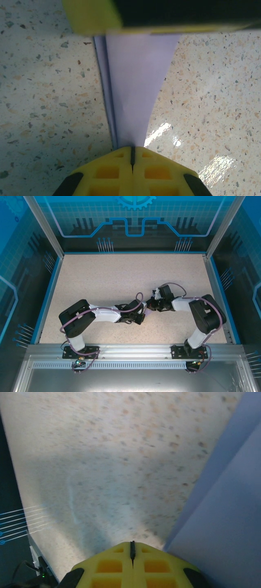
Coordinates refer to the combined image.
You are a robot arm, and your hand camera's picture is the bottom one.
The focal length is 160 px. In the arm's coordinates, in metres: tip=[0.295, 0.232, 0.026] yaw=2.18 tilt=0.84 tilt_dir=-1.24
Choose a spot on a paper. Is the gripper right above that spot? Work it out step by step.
Paper: at (228, 514)
Where the gripper would land: (154, 538)
Error right in the image ≈ 0.041 m
Error up in the image ≈ 0.030 m
Image right, in the arm's axes = (cos(yaw), sin(yaw)) = (cos(2.18), sin(2.18)) = (-0.572, 0.820)
Image up, in the arm's axes = (-sin(yaw), cos(yaw)) = (-0.820, -0.572)
Move = error right × image right + error up × image up = 0.041 × (-0.572, 0.820) + 0.030 × (-0.820, -0.572) = (-0.048, 0.016) m
Target = tip + move = (0.295, 0.232) + (-0.048, 0.016) = (0.247, 0.248) m
Distance to move = √((-0.048)² + 0.016²) = 0.051 m
Lined up (within 0.02 m)? 0.051 ≥ 0.02, so no
